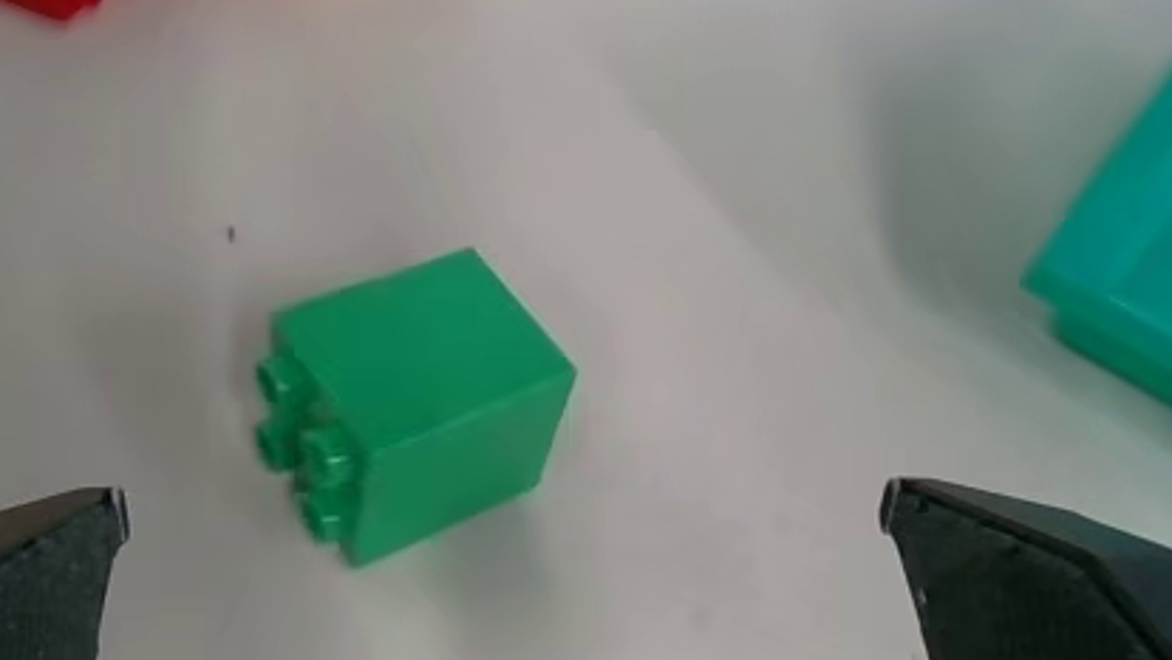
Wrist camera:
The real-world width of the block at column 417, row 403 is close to 5 centimetres.
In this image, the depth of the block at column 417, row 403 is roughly 17 centimetres.
